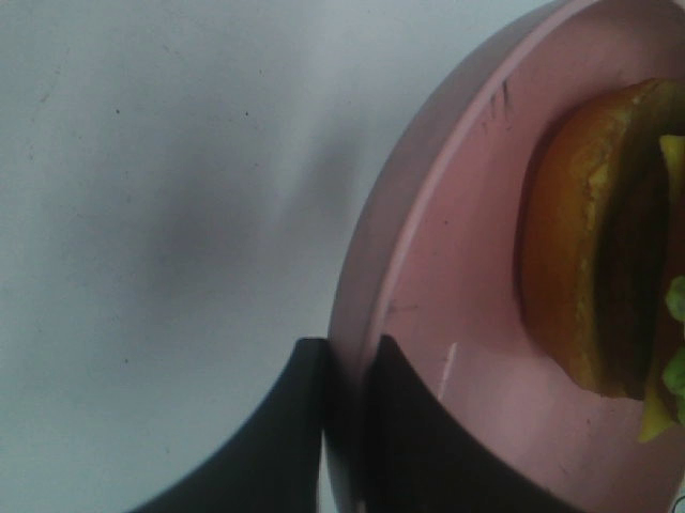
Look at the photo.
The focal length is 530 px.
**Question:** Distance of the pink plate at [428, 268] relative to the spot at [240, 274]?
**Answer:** 126 mm

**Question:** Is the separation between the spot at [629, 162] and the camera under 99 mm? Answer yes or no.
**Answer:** no

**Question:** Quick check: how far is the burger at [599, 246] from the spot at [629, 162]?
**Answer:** 24 mm

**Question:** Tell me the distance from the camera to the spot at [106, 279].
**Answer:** 218 mm

